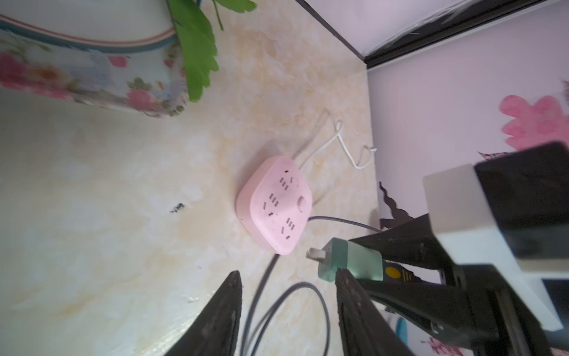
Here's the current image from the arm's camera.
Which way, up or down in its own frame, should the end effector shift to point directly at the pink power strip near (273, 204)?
Down

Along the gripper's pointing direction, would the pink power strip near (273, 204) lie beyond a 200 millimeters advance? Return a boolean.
False

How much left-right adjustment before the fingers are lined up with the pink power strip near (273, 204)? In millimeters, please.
15 millimeters to the left

